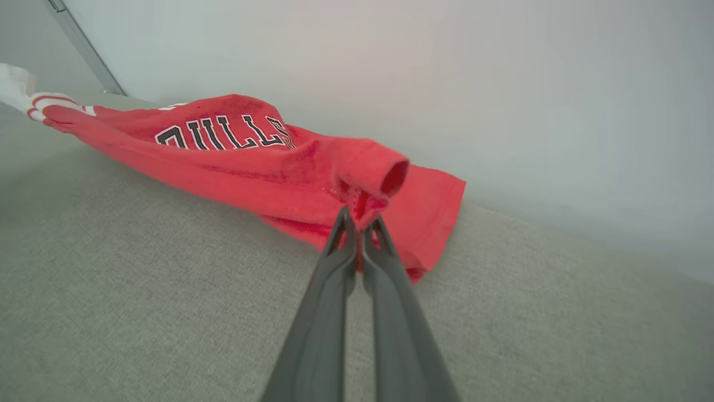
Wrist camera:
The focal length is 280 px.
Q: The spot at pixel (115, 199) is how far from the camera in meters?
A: 0.279
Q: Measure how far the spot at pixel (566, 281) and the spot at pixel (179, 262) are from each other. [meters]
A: 0.328
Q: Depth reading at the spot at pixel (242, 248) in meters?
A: 0.240
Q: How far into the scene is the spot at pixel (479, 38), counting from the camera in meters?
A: 0.280
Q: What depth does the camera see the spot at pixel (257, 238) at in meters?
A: 0.248
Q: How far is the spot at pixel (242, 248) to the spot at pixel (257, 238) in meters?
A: 0.015
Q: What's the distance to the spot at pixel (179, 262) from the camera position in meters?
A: 0.230
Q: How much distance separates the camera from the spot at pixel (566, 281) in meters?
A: 0.224
